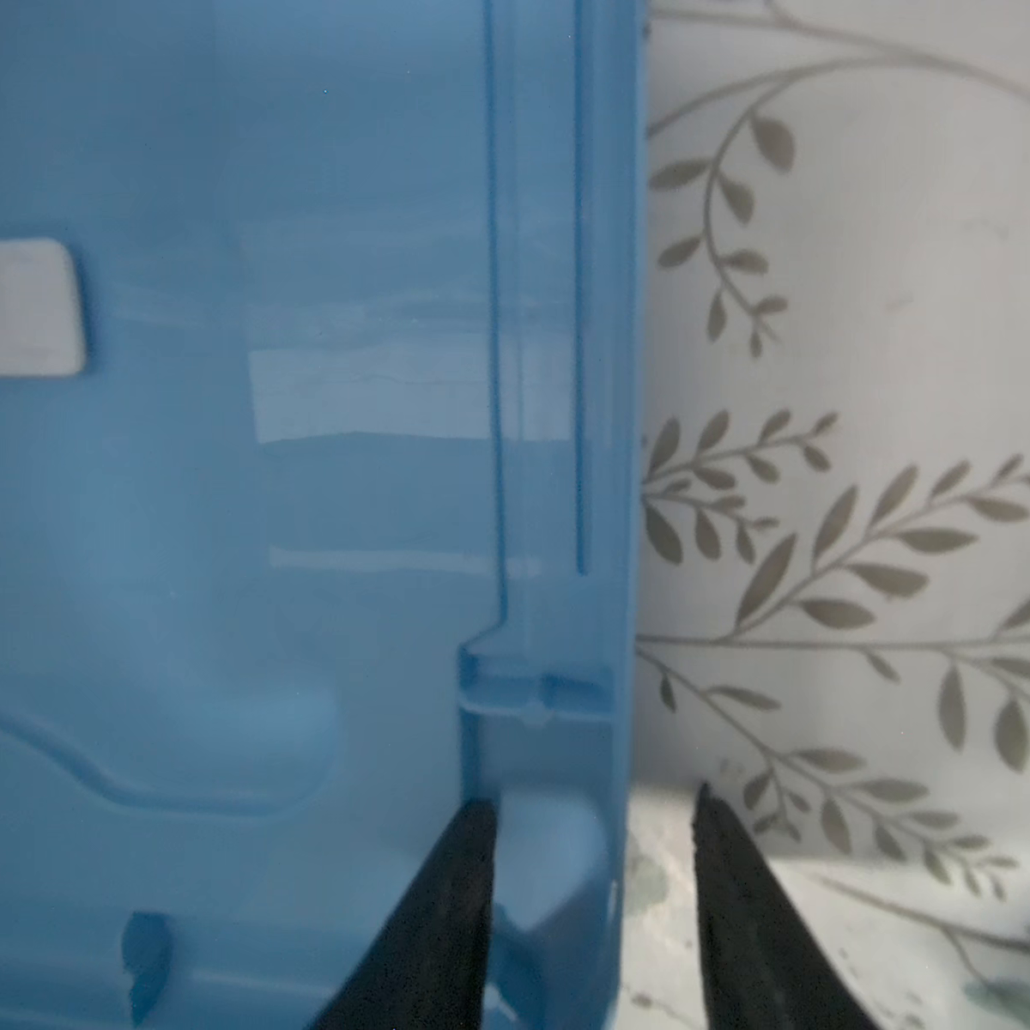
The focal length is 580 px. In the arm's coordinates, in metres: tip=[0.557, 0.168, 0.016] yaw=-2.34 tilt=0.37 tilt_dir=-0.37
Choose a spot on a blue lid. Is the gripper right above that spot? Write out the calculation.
Blue lid: at (202, 536)
Where the gripper would land: (587, 831)
Offset right in the picture ≈ -0.061 m
Offset up in the picture ≈ 0.046 m
Picture right, in the arm's axes = (cos(yaw), sin(yaw)) = (cos(-2.34), sin(-2.34)) = (-0.696, -0.718)
Picture up, in the arm's axes = (-sin(yaw), cos(yaw)) = (0.718, -0.696)
Move = offset right × picture right + offset up × picture up = -0.061 × (-0.696, -0.718) + 0.046 × (0.718, -0.696) = (0.075, 0.012) m
Goal = tip + move = (0.557, 0.168) + (0.075, 0.012) = (0.632, 0.180) m
Length of the move = √(0.075² + 0.012²) = 0.076 m
Lined up (within 0.02 m)? 0.076 ≥ 0.02, so no
